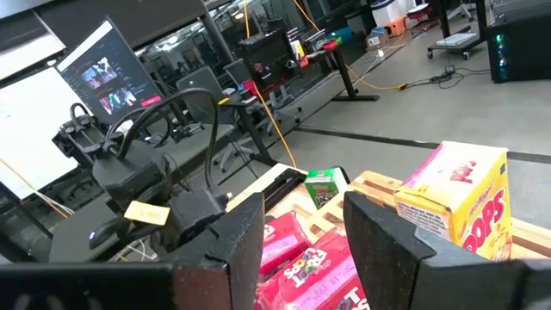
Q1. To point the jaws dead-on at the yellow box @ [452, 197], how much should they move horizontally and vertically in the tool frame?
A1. 96 millimetres to the right and 30 millimetres down

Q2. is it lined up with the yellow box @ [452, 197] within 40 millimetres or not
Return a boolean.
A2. false

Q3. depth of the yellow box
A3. 172 millimetres

